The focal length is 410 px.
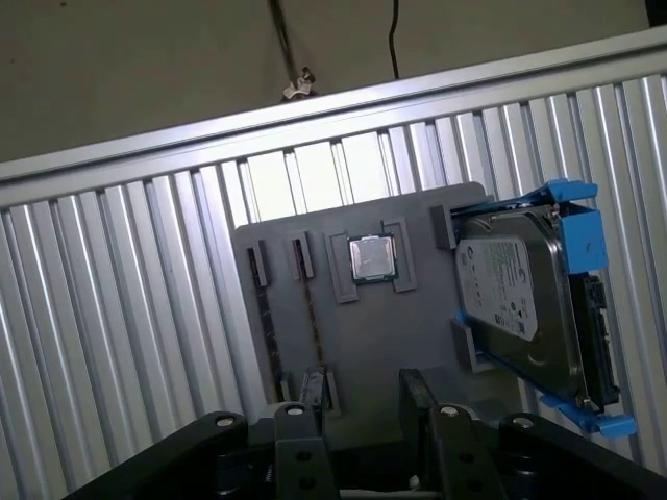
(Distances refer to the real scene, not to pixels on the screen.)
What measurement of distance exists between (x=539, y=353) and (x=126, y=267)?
12.06 inches

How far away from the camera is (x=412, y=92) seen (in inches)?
13.07

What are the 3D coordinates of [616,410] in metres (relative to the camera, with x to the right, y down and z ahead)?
(0.242, 0.134, 0.349)

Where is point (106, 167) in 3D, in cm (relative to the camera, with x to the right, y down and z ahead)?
(-18.6, -7.1, 33.4)

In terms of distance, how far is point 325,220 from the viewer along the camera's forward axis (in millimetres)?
328

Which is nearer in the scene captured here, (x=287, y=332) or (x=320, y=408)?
(x=320, y=408)

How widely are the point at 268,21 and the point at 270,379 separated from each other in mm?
712

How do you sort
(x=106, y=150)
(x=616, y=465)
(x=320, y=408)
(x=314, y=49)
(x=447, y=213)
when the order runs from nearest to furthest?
(x=616, y=465) < (x=320, y=408) < (x=447, y=213) < (x=106, y=150) < (x=314, y=49)

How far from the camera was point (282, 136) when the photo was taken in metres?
0.333

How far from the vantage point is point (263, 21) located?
0.782 m

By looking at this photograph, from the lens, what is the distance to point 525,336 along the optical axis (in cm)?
23.0

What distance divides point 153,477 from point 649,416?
0.413 meters

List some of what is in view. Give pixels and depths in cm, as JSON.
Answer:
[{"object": "hard drive", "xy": [521, 302], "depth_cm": 22.7}, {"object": "ram", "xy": [310, 324], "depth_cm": 33.0}, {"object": "gray holder", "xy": [417, 333], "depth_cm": 33.2}, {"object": "taller green card", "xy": [272, 345], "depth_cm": 32.8}]

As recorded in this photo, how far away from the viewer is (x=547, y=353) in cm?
21.1

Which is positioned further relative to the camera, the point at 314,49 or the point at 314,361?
the point at 314,49

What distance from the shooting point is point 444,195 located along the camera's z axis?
1.076ft

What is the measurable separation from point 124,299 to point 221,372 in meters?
0.101

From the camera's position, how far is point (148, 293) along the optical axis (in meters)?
0.337
